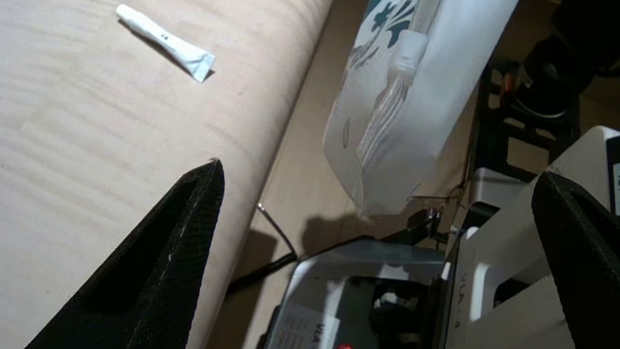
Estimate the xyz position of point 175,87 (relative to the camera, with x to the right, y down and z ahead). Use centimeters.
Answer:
(-8.6, -5.5, 31.0)

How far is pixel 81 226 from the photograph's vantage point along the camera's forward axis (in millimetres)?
250

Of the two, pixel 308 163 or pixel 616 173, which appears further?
pixel 308 163

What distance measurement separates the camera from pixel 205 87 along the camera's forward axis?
315 mm

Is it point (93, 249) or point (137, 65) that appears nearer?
point (93, 249)

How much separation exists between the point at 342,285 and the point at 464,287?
1.127 ft

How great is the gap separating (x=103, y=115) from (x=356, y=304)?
0.59 meters

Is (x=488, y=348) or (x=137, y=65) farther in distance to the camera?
(x=488, y=348)

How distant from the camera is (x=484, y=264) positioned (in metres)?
0.45

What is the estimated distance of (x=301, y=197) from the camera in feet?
3.75

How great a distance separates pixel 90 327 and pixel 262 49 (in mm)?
292

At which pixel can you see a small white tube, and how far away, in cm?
(165, 43), 31.3 cm

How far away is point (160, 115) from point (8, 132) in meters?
0.08

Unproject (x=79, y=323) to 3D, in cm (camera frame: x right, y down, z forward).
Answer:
(-3.7, 2.4, 7.7)

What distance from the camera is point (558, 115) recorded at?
62.2 centimetres

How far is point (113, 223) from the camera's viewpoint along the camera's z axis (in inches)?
10.03

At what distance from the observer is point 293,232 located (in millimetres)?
1092

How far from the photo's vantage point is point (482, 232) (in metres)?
0.48
